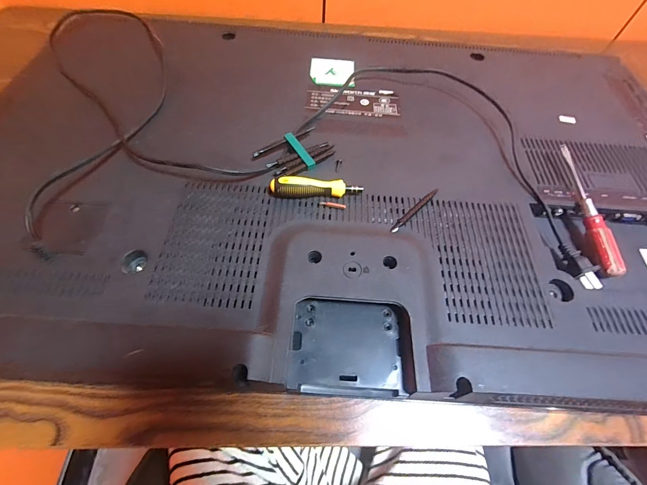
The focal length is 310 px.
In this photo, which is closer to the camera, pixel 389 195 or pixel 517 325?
pixel 517 325

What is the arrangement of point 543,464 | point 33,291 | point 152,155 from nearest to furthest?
point 33,291, point 152,155, point 543,464

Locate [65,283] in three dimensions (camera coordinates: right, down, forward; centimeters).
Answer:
(-21.9, 3.4, 26.6)

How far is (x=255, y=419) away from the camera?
0.266 meters

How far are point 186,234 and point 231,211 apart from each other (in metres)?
0.048

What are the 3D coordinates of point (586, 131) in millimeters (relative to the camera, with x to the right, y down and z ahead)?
(344, -146, 396)

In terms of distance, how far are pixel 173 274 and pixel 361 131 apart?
10.58 inches

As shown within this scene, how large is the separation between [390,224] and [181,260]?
20.5 cm

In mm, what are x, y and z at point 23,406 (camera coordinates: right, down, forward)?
(-248, 135, 261)

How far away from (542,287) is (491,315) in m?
0.063

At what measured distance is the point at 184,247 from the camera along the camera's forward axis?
0.294 meters

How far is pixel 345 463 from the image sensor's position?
503mm

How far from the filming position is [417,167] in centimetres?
35.6

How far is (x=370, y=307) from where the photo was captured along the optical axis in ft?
0.920

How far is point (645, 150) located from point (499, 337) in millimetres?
345

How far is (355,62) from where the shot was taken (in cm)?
46.7

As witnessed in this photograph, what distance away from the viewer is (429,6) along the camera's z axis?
2.944ft

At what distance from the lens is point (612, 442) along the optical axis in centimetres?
26.4

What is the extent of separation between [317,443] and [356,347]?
0.085 m

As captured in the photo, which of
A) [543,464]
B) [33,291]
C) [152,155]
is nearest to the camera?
[33,291]

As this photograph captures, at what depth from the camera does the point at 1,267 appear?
271 mm

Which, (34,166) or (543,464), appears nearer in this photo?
(34,166)

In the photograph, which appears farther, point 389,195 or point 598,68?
point 598,68
